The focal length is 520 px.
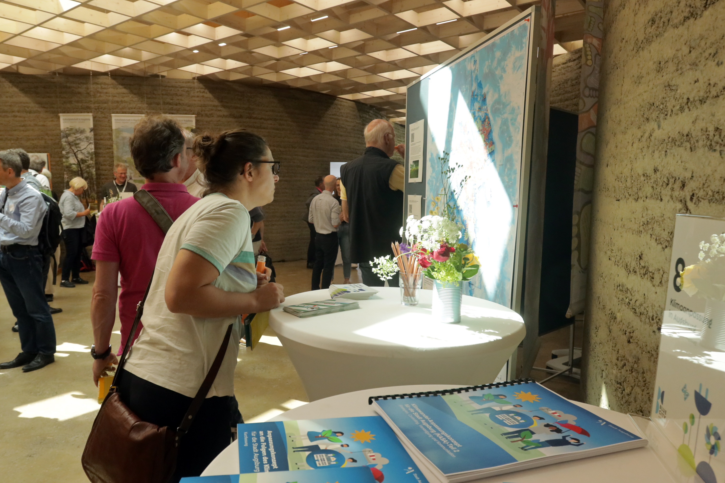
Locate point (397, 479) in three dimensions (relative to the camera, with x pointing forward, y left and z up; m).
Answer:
(0.69, -0.04, -0.32)

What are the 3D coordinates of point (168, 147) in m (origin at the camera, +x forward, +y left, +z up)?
(1.91, 0.73, 0.35)

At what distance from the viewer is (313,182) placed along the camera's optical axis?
11.3 metres

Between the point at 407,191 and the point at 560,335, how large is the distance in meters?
2.94

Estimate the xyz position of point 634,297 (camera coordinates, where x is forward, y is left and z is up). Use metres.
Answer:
(1.34, -0.66, -0.14)

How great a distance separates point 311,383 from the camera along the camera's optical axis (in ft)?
5.93

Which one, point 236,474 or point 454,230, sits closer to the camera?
point 236,474

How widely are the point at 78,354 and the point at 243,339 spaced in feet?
4.79

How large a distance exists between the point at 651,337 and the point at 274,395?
2.79 m

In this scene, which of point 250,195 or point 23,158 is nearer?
point 250,195

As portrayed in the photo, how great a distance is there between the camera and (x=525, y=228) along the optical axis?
243 centimetres

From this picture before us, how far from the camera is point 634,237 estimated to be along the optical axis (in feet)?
4.48

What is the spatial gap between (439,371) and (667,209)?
0.75 meters

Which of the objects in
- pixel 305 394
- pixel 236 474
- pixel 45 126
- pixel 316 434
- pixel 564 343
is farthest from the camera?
pixel 45 126

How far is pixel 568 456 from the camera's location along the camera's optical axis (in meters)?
0.77

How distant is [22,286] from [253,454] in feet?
12.9

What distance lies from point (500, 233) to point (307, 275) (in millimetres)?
6873

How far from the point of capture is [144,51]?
7670 millimetres

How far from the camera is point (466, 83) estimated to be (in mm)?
2950

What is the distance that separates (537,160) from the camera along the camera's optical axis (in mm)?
2418

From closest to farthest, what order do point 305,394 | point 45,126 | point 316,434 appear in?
point 316,434
point 305,394
point 45,126

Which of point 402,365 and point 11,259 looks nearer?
point 402,365

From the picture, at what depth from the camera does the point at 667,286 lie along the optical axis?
832mm
